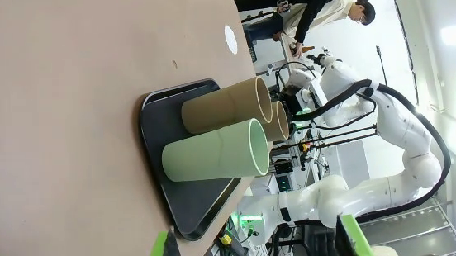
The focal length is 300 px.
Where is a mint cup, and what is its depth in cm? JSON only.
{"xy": [218, 158], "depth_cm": 41.2}
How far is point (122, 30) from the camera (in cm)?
42.7
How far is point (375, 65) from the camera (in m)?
3.174
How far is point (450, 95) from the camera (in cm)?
352.8
